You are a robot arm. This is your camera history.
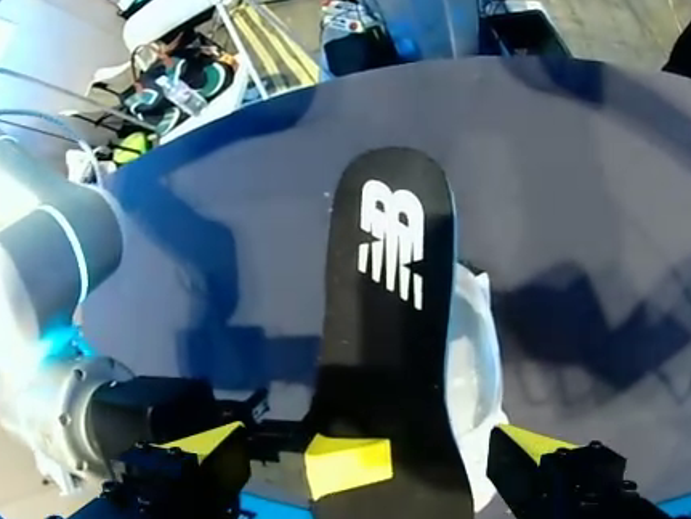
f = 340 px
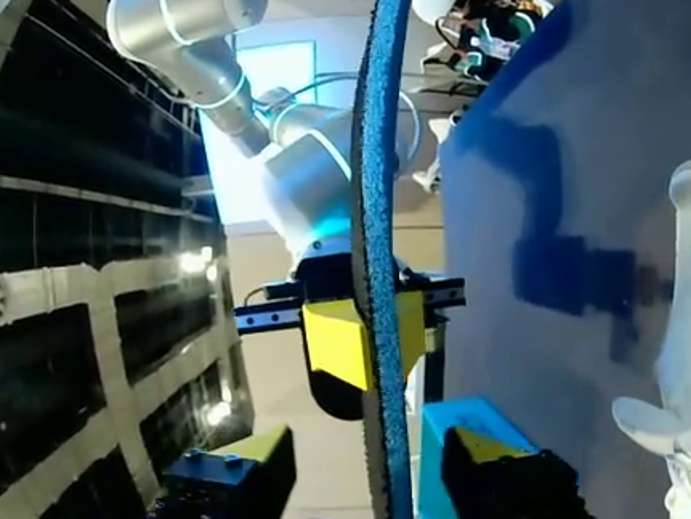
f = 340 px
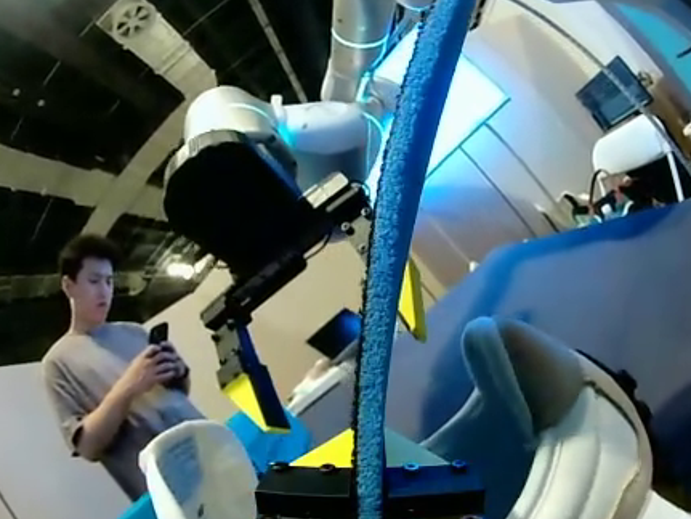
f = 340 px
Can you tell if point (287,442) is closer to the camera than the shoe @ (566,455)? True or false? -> false
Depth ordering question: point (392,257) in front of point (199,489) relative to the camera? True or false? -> true
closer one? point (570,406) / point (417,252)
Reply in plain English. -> Looking at point (570,406) and point (417,252), the camera sits closer to point (570,406).
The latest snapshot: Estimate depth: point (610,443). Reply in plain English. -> From where the picture was taken, point (610,443) is about 5.5cm away.
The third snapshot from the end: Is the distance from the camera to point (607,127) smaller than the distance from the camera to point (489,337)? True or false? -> false
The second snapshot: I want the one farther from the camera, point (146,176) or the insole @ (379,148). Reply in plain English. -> Given point (146,176) and the insole @ (379,148), the farther one from the lens is point (146,176).
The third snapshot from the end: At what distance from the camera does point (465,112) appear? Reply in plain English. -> Point (465,112) is at a depth of 39.1cm.
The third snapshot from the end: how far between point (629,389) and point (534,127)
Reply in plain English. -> From point (629,389) to point (534,127) it is 34.7cm.
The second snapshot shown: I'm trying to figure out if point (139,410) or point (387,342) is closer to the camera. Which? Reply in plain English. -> Comparing point (139,410) and point (387,342), the smaller distance from the camera belongs to point (387,342).
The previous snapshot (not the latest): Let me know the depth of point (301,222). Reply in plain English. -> Relative to the camera, point (301,222) sits at a depth of 34.8cm.
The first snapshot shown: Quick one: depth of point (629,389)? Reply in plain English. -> The camera sees point (629,389) at a depth of 28.0cm.
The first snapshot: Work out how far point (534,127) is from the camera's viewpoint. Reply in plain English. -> From where the picture was taken, point (534,127) is about 35.7cm away.
